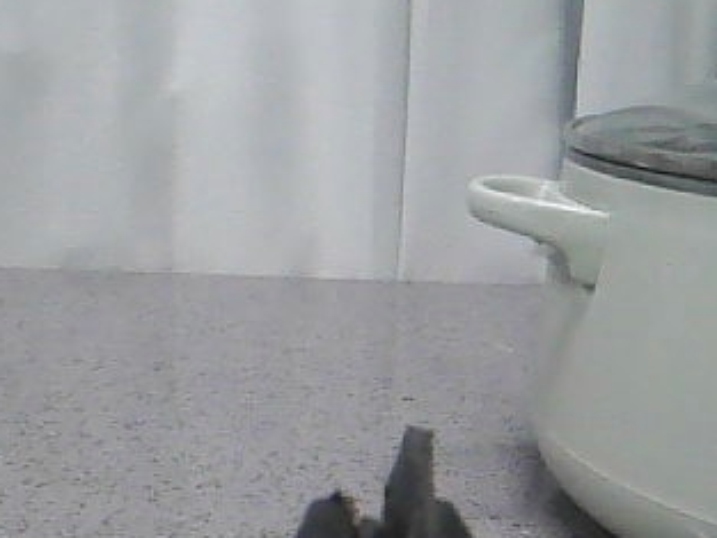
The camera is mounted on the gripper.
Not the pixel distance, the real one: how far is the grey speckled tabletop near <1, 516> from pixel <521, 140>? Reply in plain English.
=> My estimate is 48.5 cm.
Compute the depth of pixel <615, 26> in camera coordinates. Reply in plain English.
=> Somewhere near 75.6 cm.
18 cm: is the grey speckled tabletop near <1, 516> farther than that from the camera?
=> yes
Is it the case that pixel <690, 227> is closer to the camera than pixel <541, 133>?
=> yes
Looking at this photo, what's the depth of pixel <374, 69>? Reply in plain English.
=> 76.4 cm, roughly.
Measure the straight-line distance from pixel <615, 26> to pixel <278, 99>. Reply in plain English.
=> Just about 23.1 cm.
